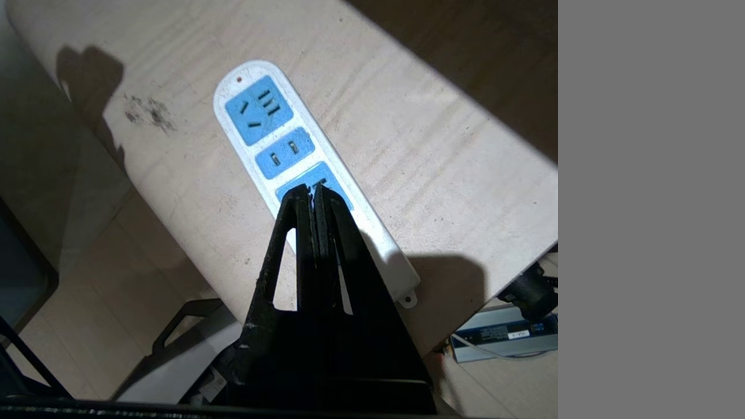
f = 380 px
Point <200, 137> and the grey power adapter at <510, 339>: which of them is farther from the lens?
The grey power adapter at <510, 339>
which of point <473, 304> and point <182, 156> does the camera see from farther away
Point <182, 156>
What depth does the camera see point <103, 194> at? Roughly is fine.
~1245 mm
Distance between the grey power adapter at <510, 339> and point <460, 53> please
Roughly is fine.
~804 mm
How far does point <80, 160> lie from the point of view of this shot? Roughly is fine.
~1290 mm
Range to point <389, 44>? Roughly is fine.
~246 mm
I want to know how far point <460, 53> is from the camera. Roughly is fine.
~231 mm
